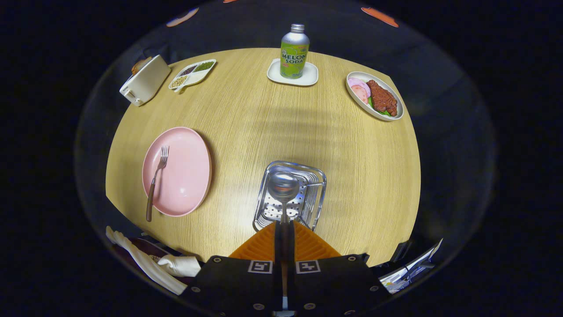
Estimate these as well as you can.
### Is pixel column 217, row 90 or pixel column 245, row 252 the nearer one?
Pixel column 245, row 252

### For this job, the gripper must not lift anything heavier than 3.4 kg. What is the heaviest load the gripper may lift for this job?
The gripper may lift at most 3.4 kg.

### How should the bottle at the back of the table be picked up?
Grip it firmly around the middle of its body and lift it straight up, keeping it upright so it doesn't tip over.

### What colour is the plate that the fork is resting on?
The plate under the fork is pink.

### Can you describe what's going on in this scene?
A light wooden table is set with several dishes, a bottle and some utensils, seen through a wide fisheye lens. A gripper at the bottom of the view is reaching over a clear container with a spoon-like utensil above it. Dishes of food sit towards the back, and the surroundings are dark.

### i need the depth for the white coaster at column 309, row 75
0.317 meters

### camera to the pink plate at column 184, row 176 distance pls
0.245 meters

